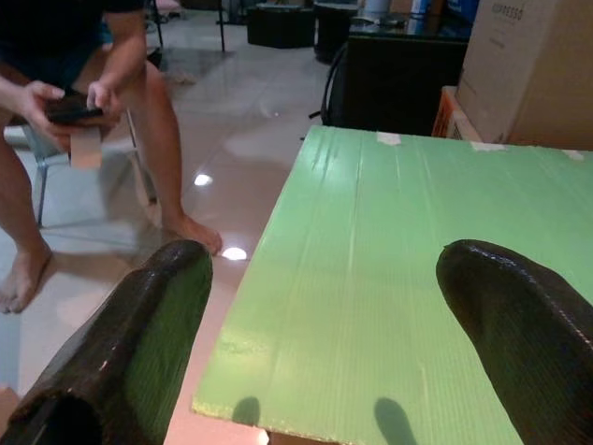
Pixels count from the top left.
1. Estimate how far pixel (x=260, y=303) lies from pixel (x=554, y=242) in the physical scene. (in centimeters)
27
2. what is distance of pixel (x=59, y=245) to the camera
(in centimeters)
103
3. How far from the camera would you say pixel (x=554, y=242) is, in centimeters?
34
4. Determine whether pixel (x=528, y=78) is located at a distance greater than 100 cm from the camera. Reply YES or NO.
NO
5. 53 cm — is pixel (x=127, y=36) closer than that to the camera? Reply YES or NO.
NO
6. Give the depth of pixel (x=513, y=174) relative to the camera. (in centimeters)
46
